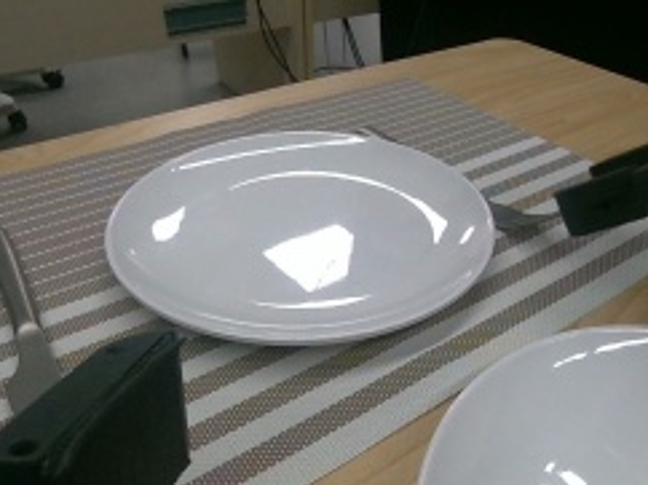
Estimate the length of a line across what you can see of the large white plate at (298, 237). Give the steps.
Actual span ≈ 19.2 cm
Edge pixels: (108, 238), (491, 238)
Span in the image = 491 - 108 = 383 px
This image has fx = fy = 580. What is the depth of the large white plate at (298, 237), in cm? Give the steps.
Depth = focal length * actual span / span in the image = 580 * 19.2 / 383 = 29.1 cm
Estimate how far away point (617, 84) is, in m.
0.530
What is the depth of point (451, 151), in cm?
41.2
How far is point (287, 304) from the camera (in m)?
0.274
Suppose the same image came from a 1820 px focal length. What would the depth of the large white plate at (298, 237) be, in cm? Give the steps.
Depth = focal length * actual span / span in the image = 1820 * 19.2 / 383 = 91.2 cm
